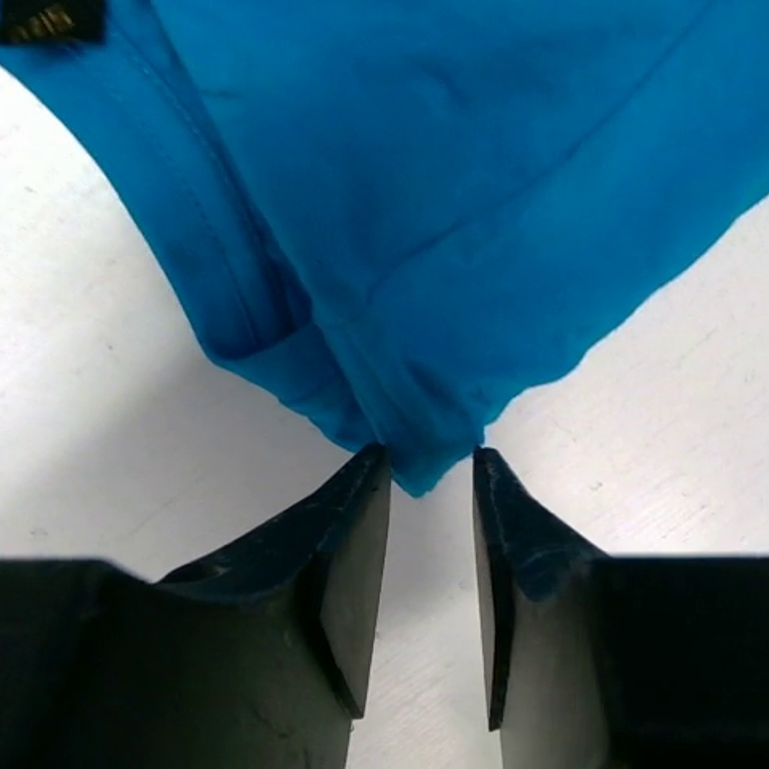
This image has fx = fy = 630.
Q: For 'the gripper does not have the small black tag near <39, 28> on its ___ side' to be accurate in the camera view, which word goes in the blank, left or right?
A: right
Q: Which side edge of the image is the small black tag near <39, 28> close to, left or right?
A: left
